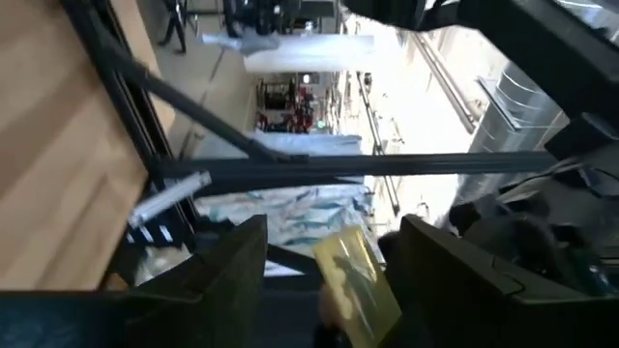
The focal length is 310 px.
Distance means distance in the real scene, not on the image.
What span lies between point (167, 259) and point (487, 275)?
9.162 feet

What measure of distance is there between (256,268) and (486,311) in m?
0.06

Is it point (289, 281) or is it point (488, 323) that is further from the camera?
point (289, 281)

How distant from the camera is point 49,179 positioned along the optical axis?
347mm

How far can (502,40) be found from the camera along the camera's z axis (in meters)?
0.27

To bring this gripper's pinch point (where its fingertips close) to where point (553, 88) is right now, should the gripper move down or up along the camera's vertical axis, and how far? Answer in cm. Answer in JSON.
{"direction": "up", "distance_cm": 8.8}

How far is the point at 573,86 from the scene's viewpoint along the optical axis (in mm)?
227

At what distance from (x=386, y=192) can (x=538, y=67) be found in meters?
3.59

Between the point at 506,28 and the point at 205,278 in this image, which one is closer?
the point at 205,278

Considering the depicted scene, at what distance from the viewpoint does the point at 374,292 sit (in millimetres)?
134

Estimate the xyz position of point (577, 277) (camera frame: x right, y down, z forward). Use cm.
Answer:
(10.7, 4.1, 12.5)

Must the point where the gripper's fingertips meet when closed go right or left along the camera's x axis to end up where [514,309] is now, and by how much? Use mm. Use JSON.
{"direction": "right", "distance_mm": 27}

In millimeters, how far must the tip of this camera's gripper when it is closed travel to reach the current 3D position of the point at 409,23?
289

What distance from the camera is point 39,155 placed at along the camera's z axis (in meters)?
0.34

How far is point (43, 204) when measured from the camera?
337mm

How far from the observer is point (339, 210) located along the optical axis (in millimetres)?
3034

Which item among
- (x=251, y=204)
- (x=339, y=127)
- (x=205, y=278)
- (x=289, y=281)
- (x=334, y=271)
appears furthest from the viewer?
(x=339, y=127)

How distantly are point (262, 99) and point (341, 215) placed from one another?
9.824 ft

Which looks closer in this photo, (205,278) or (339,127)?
(205,278)

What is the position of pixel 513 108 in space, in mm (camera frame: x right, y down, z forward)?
(1436, -485, 2213)

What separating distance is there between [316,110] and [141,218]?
478.3 centimetres

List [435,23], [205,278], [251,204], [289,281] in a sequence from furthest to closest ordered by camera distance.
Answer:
[251,204] → [289,281] → [435,23] → [205,278]

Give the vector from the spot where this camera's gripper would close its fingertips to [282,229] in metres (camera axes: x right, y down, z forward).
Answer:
(-0.269, 0.459, 2.734)

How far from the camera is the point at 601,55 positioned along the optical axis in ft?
0.70

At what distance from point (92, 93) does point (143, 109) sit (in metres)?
0.10

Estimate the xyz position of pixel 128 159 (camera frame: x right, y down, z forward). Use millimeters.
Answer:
(-298, -27, 505)

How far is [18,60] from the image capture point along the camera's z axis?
1.027 ft
